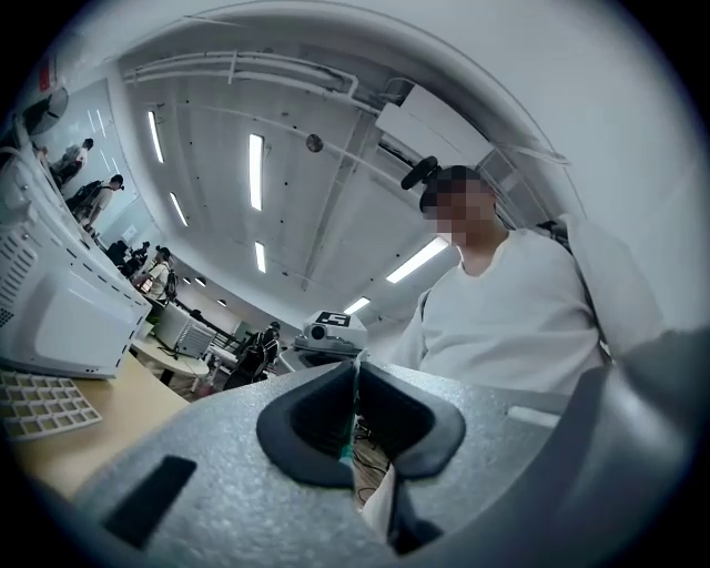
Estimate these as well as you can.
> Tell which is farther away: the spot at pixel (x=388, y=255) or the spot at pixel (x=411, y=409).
Of the spot at pixel (x=388, y=255) and the spot at pixel (x=411, y=409), the one sitting further away is the spot at pixel (x=388, y=255).
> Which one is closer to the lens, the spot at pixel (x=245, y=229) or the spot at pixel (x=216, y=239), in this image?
In the depth comparison of the spot at pixel (x=245, y=229) and the spot at pixel (x=216, y=239), the closer one is the spot at pixel (x=245, y=229).
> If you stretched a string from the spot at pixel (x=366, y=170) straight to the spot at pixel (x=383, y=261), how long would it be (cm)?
From the spot at pixel (x=366, y=170) to the spot at pixel (x=383, y=261) it is 185 cm.
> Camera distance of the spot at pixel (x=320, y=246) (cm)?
The camera sees the spot at pixel (x=320, y=246) at a depth of 364 cm.
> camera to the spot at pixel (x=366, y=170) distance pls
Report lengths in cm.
The spot at pixel (x=366, y=170) appears at a camera distance of 217 cm.
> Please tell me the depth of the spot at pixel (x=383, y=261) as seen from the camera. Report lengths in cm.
The distance between the lens and the spot at pixel (x=383, y=261) is 351 cm.
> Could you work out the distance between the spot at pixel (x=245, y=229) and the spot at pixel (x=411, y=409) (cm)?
Between the spot at pixel (x=245, y=229) and the spot at pixel (x=411, y=409), the distance is 532 cm.
